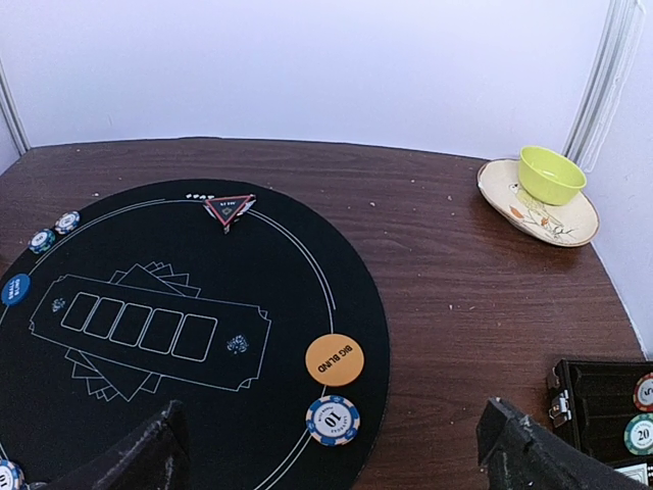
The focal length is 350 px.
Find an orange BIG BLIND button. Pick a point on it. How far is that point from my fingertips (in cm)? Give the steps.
Where the fingertips would meet: at (337, 427), depth ≈ 9.2 cm
Orange BIG BLIND button: at (334, 356), depth ≈ 28.0 cm
Ahead = object depth - fingertip depth = 28.0 - 9.2 = 18.8 cm
Right of the fingertips ≈ 0.0 cm
Down from the fingertips ≈ 4.1 cm
Distance = sqrt(ahead^2 + right^2 + down^2) = sqrt(18.8^2 + 0.0^2 + 4.1^2) = 19.2 cm
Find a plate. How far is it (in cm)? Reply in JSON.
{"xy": [569, 225], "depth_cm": 41.0}
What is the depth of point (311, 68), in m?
0.49
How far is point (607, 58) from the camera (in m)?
0.38
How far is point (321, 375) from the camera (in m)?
0.27
